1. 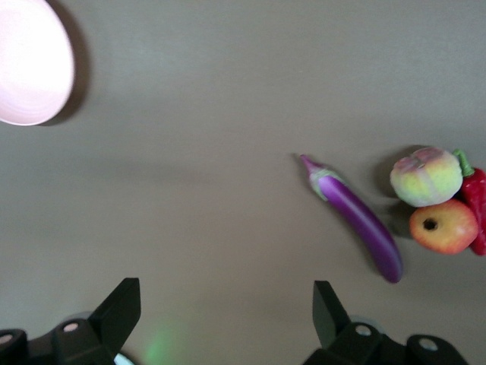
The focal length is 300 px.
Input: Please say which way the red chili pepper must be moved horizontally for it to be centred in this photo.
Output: Left
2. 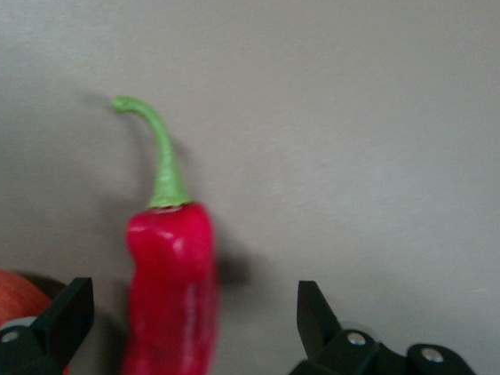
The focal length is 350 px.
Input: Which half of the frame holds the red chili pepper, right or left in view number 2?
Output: Left
